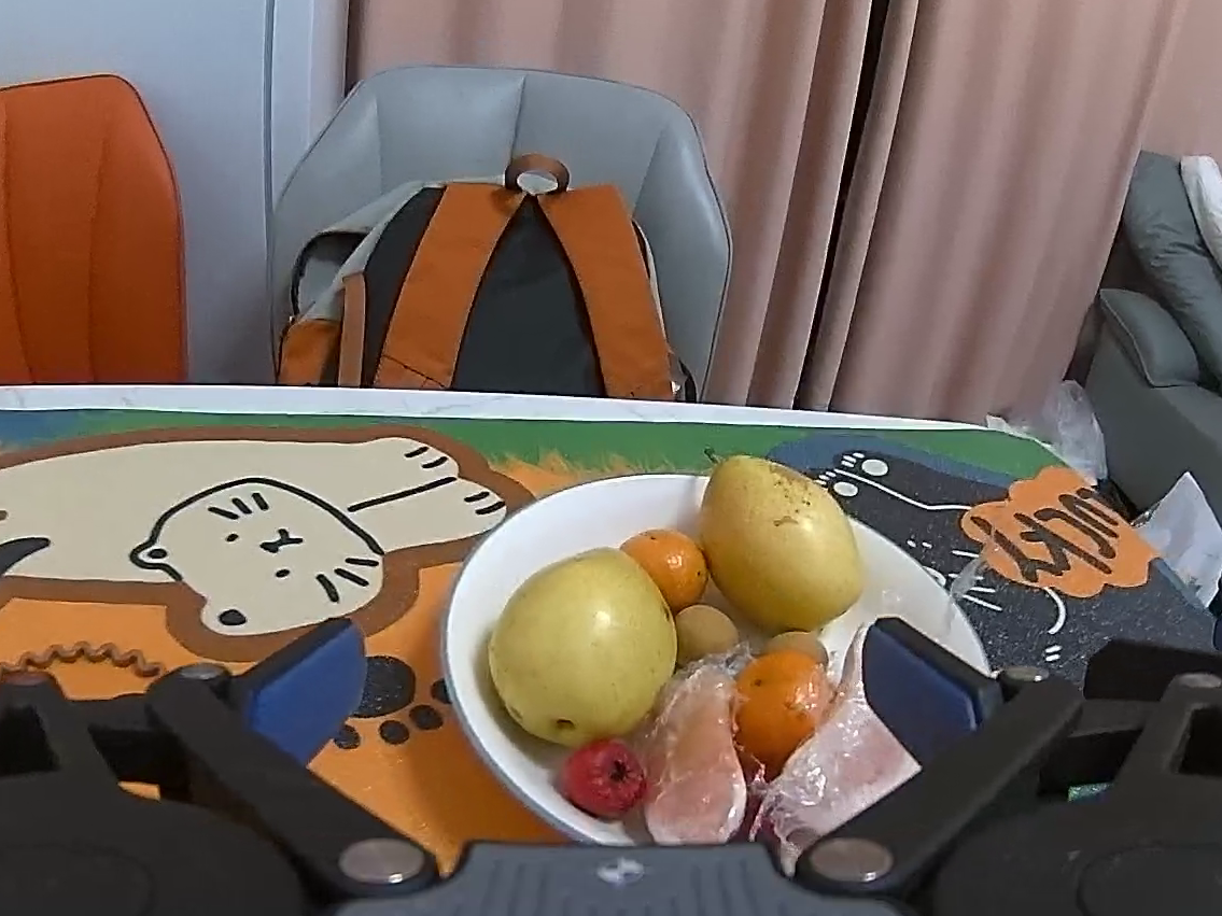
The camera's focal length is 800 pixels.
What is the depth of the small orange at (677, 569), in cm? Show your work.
Real size ≈ 3.5 cm
Edge pixels: (647, 531), (700, 597)
Size in the image = √((700 − 647)² + (597 − 531)²) = 85 px
Distance = focal length × real size ÷ size in the image = 800 × 3.5 ÷ 85 = 32.9 cm
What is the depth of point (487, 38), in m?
1.320
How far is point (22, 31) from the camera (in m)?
0.731
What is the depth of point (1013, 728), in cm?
8.0
